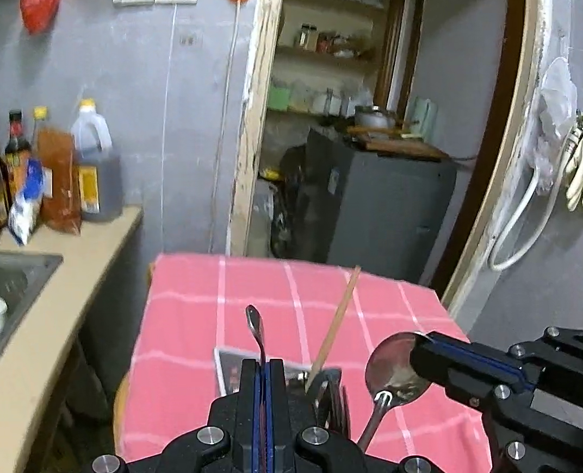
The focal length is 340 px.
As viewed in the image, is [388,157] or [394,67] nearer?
[388,157]

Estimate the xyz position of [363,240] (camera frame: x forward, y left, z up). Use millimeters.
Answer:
(1261, -277, -11)

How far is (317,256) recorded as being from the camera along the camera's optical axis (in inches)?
54.38

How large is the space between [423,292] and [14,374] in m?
0.677

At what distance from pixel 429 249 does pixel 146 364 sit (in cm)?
128.5

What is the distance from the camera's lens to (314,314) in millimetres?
452

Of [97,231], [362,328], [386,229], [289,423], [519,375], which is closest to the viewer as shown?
[289,423]

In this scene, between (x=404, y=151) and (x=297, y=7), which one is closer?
(x=404, y=151)

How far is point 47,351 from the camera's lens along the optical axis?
305mm

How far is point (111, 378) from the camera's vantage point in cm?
90.8

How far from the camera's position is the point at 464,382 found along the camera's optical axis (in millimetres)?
113

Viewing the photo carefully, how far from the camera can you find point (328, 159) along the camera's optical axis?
1.295 metres

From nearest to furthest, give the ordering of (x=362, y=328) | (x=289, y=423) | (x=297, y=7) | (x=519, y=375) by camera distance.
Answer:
(x=289, y=423), (x=519, y=375), (x=362, y=328), (x=297, y=7)

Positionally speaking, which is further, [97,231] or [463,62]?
[463,62]

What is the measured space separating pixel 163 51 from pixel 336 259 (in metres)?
0.961

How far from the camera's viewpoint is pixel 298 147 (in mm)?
1653

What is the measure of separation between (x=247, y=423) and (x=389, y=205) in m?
1.202

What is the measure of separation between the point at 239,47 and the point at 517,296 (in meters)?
0.991

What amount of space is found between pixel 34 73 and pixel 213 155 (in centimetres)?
47.1

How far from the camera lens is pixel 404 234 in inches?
50.68

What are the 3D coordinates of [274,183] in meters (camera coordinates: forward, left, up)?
(1.891, 0.091, 0.303)

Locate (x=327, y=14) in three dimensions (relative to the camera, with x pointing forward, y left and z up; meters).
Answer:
(1.700, -0.252, 1.363)

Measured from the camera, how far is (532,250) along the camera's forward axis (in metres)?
0.806
